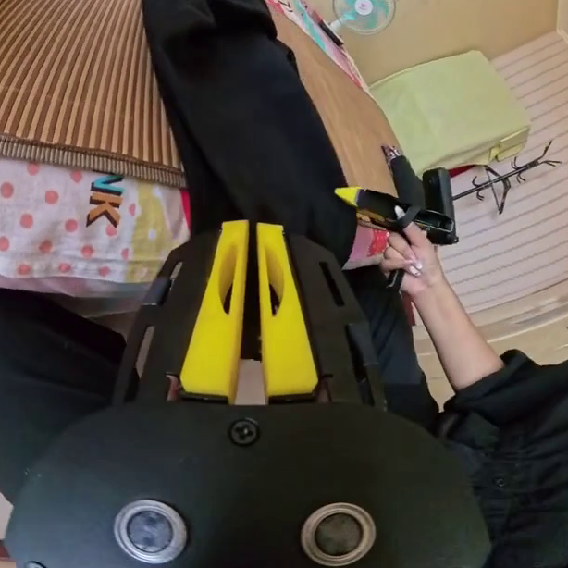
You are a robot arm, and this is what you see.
Can you tell how far the spot at (375, 73) is from the camera?
=> roughly 1.737 meters
Looking at this photo, what's the depth of the spot at (388, 141)?
=> roughly 1.071 meters
From where this photo was taken, how far away is the spot at (440, 58)?
=> roughly 1.533 meters
